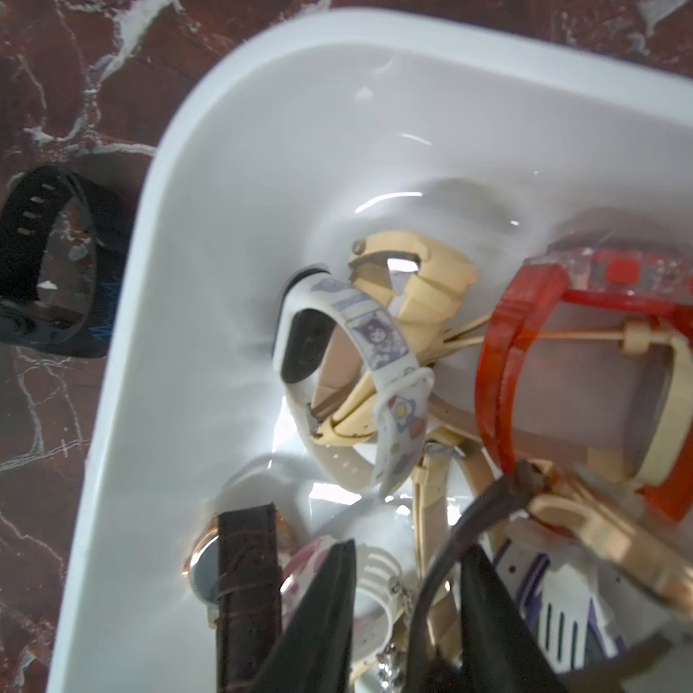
The straight-line distance between the gripper tips and the translucent red watch at pixel 644,278 is 3.3 inches.
